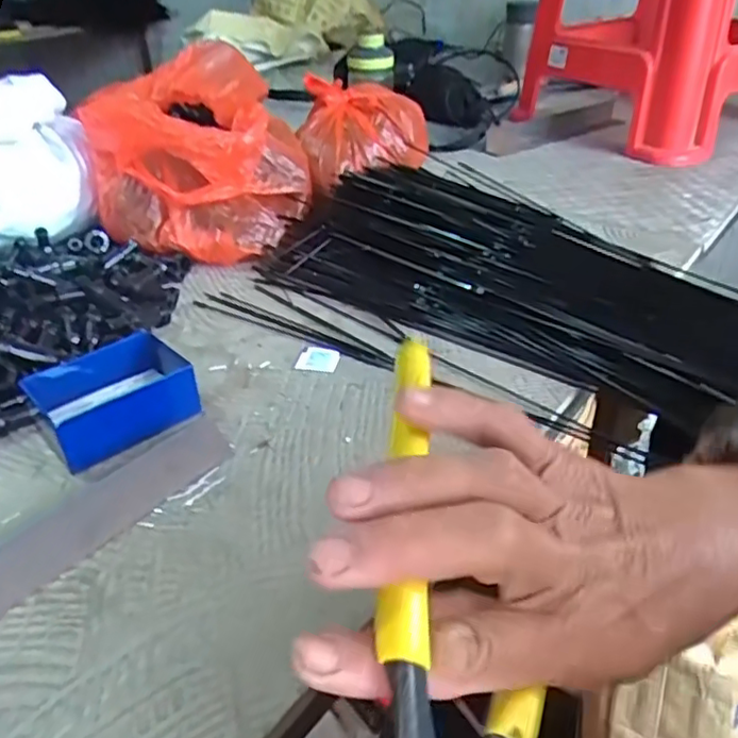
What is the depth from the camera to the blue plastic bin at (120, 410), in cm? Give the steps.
Edge pixels: (48, 427), (185, 358)
True span across the line of sight ≈ 11.9 cm
Apparent span = √((185 - 48)² + (427 - 358)²) = 153 px
Focal length ≈ 650 px
Distance = focal length · true span / apparent span = 650 · 11.9 / 153 = 50.6 cm
